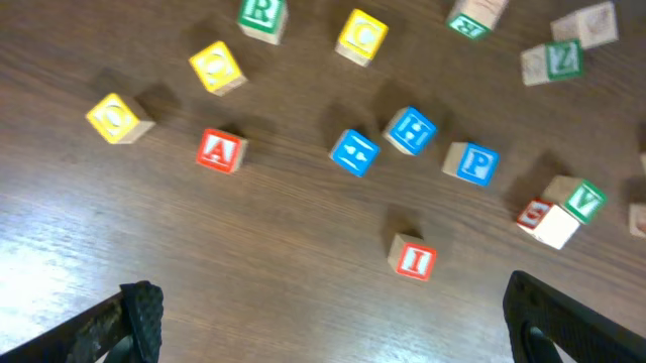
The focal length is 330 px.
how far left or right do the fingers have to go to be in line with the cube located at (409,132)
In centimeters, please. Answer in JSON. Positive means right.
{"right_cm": 7.2}
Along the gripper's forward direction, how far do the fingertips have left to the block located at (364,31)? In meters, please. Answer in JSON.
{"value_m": 0.219}
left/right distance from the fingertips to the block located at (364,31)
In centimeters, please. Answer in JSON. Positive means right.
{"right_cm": 3.4}
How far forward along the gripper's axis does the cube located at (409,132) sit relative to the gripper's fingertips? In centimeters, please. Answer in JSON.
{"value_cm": 19.5}
